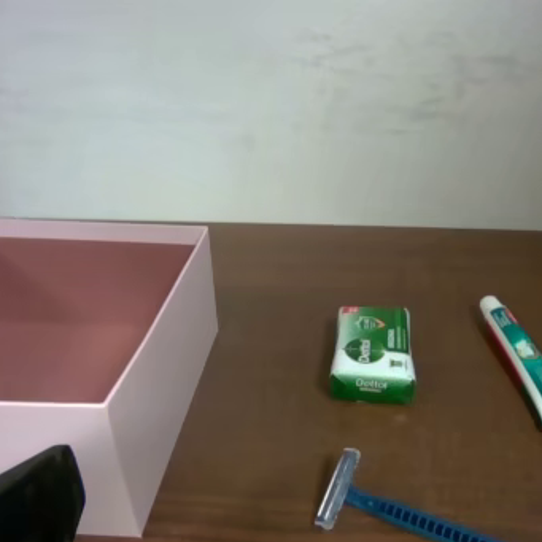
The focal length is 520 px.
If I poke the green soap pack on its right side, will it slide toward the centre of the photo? yes
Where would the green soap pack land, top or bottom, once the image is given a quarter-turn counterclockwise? top
